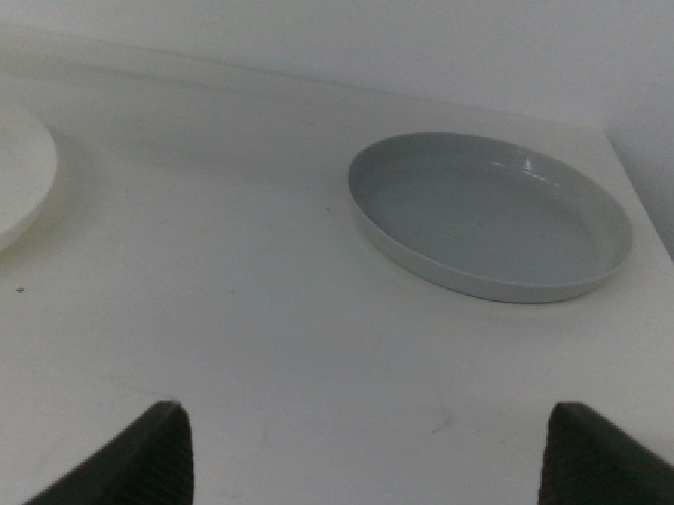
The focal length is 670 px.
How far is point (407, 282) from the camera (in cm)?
37.9
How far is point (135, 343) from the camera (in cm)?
31.1
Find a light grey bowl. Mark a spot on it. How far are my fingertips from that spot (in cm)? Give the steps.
Where the fingertips would meet: at (368, 451), depth: about 11.9 cm
Light grey bowl: at (480, 213), depth: about 45.3 cm
Ahead = object depth - fingertip depth = 45.3 - 11.9 = 33.4 cm
Right of the fingertips: about 9.6 cm
Down from the fingertips: about -7.1 cm
Straight-line distance = sqrt(ahead^2 + right^2 + down^2) = sqrt(33.4^2 + 9.6^2 + (-7.1)^2) = 35.5 cm
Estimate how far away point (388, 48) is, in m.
0.592
